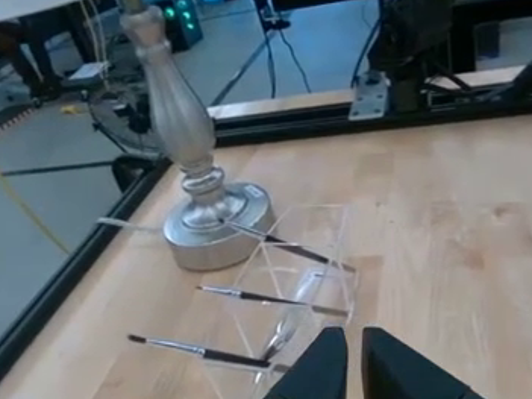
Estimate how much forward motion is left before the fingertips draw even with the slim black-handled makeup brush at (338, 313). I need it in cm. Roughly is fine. 30cm
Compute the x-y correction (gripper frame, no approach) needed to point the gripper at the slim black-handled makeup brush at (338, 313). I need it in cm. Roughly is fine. right: 2cm, down: 14cm
